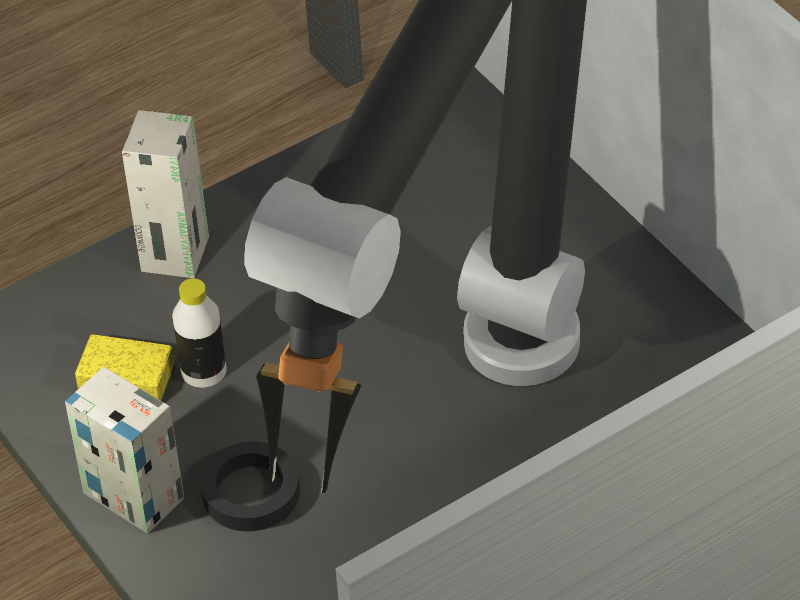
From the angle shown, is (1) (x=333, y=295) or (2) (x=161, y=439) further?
(2) (x=161, y=439)

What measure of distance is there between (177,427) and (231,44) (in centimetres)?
182.5

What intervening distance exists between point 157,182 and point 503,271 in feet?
1.405

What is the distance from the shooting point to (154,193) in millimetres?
3224

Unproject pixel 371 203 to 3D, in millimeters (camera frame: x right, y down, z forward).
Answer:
(-27, -91, 2595)

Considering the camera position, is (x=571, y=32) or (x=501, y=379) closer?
(x=571, y=32)

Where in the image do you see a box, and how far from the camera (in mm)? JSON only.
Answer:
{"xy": [166, 193], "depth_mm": 3220}

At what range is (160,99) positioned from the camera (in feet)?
15.736

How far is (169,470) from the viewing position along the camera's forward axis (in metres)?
3.036

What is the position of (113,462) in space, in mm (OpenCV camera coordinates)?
(-314, 178, 3002)

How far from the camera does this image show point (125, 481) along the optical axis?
3.012 meters

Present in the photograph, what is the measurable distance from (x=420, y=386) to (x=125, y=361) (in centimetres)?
34.4

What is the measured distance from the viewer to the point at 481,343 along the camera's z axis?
3185mm

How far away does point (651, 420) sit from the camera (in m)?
2.393

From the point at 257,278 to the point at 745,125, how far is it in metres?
0.687

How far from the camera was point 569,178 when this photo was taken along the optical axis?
341.2 centimetres

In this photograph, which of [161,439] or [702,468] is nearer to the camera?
[702,468]

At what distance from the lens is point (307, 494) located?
3.089 m
